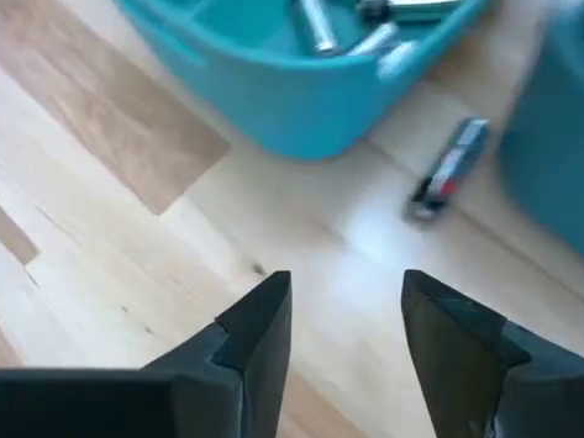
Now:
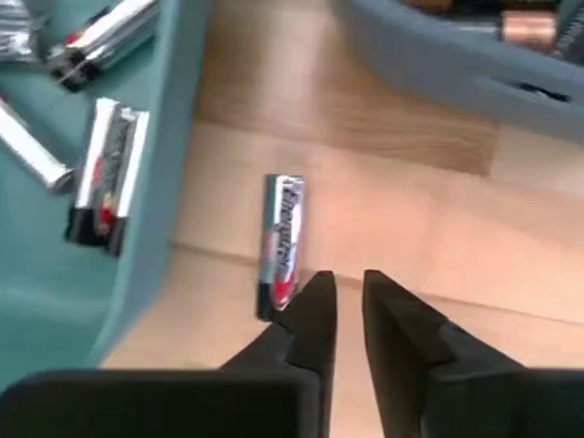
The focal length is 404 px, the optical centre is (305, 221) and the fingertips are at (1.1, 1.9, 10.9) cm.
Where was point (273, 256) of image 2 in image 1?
[449, 162]
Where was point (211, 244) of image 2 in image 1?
[393, 151]
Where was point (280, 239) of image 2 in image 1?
[459, 157]
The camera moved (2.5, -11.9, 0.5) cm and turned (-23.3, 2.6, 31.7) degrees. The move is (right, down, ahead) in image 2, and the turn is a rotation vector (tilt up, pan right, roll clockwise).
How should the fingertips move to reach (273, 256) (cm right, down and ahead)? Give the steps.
Match in image 1: (449, 162)
Lens distortion: small
Without the rotation = (449, 162) rotated by (23.3, -2.6, -31.7) degrees = (344, -97)
Parallax in y = -97 - 256 = -353 px
Pixels from centre = -97 - 221 = -318 px
Depth = (focal length · move down - pixels from centre · move ahead) / parallax = (404 · (-11.9) - (-318) · 0.5) / (-353) = (-4807.6 - (-159)) / (-353) = -4648.6 / (-353) = 13.2 cm
Right of the camera = (x - centre x) · depth / focal length = (273 - 305) · 13.2 / 404 = -1.0 cm
Down from the camera = (y - centre y) · depth / focal length = (256 - 221) · 13.2 / 404 = 1.1 cm
Offset = (right, down, depth) - fingertips = (-1.0, 1.1, 13.2) - (1.1, 1.9, 10.9) = (-2.1, -0.8, 2.3) cm
Between the fingers? no
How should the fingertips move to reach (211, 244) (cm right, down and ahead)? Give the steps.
Match in image 1: (393, 151)
Lens distortion: small
Without the rotation = (393, 151) rotated by (23.3, -2.6, -31.7) degrees = (280, -73)
Parallax in y = -73 - 244 = -317 px
Pixels from centre = -73 - 221 = -294 px
Depth = (focal length · move down - pixels from centre · move ahead) / parallax = (404 · (-11.9) - (-294) · 0.5) / (-317) = (-4807.6 - (-147)) / (-317) = -4660.6 / (-317) = 14.7 cm
Right of the camera = (x - centre x) · depth / focal length = (211 - 305) · 14.7 / 404 = -3.4 cm
Down from the camera = (y - centre y) · depth / focal length = (244 - 221) · 14.7 / 404 = 0.8 cm
Offset = (right, down, depth) - fingertips = (-3.4, 0.8, 14.7) - (1.1, 1.9, 10.9) = (-4.5, -1.1, 3.8) cm
Between the fingers? no
